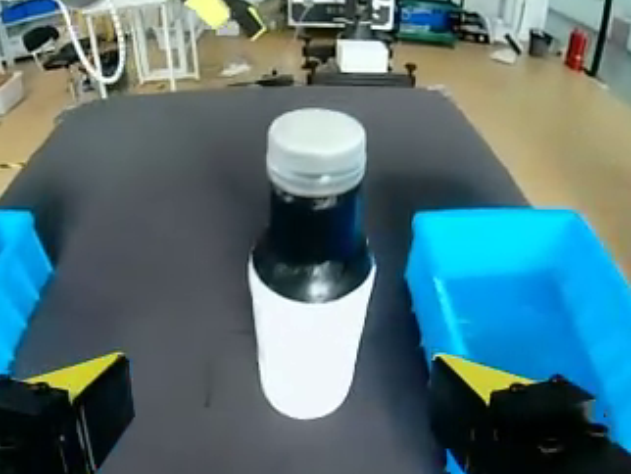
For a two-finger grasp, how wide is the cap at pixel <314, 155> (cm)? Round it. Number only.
4
